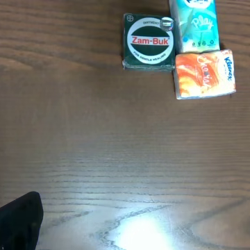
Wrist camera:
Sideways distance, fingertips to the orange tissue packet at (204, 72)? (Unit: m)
It's 0.065m to the right.
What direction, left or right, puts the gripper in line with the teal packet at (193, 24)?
Hmm, right.
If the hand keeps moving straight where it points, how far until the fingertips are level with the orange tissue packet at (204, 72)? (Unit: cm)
20.2cm ahead.
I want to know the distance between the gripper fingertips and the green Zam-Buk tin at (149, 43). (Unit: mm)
219mm in a straight line.
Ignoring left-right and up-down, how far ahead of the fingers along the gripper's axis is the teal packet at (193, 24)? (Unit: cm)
It's 22.2cm.
